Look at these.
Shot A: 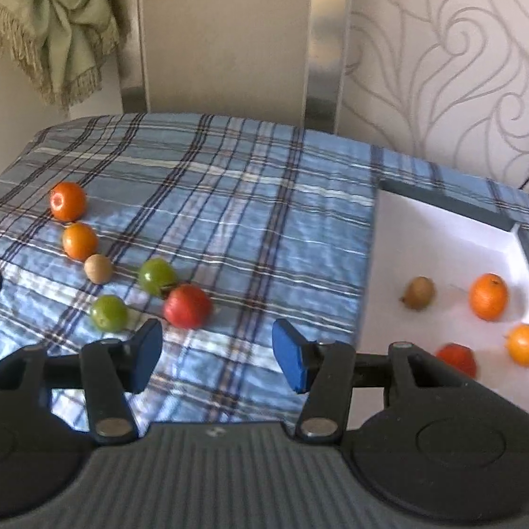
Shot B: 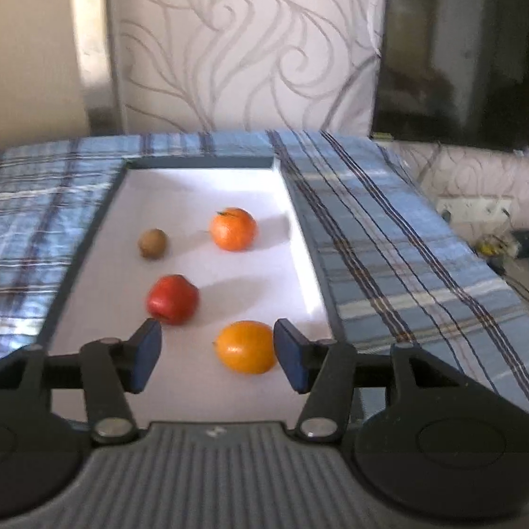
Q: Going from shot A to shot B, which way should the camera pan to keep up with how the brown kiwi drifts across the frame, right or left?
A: Left.
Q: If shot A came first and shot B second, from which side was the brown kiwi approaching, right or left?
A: Right.
